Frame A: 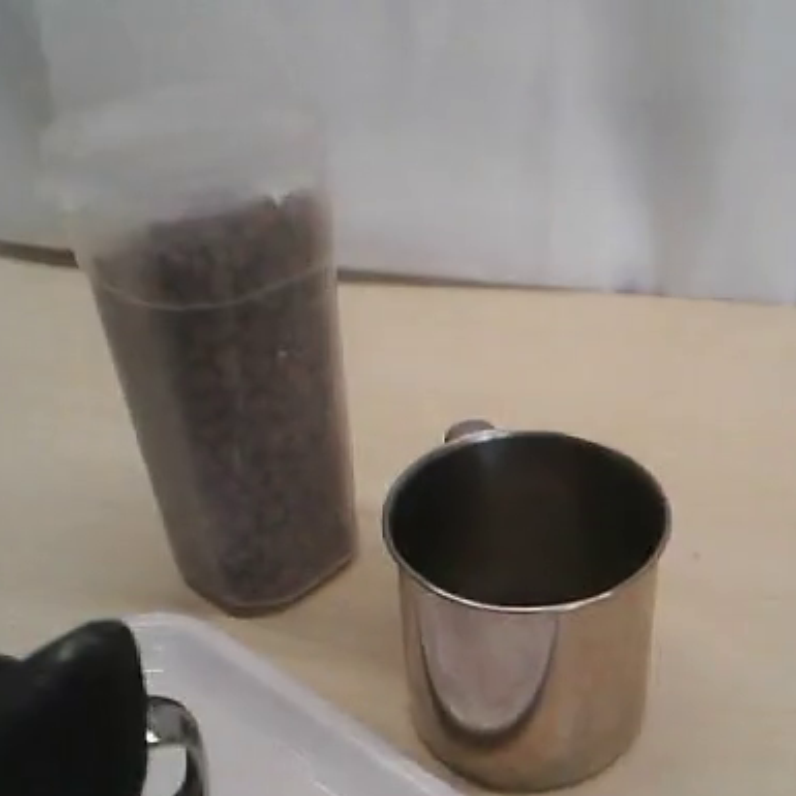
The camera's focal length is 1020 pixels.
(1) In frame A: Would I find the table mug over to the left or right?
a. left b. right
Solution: b
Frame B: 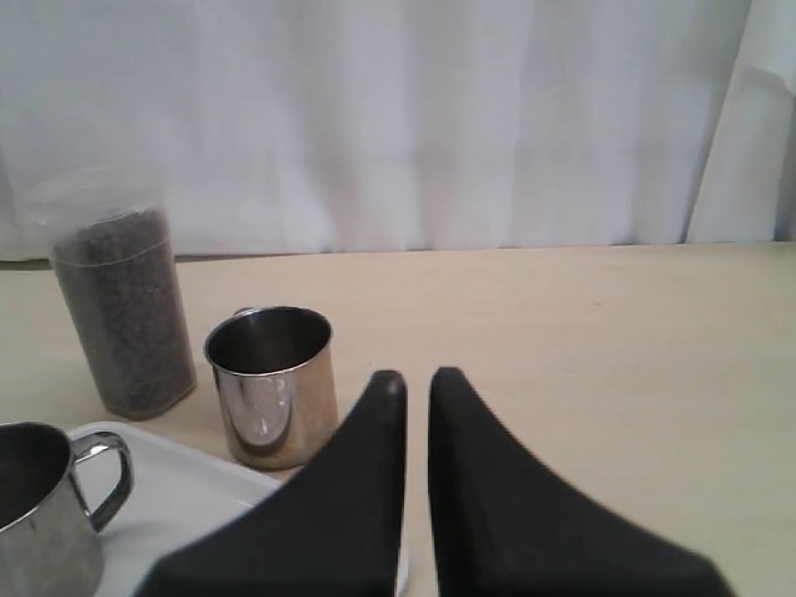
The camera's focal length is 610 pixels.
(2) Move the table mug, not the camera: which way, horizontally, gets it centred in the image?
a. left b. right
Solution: b
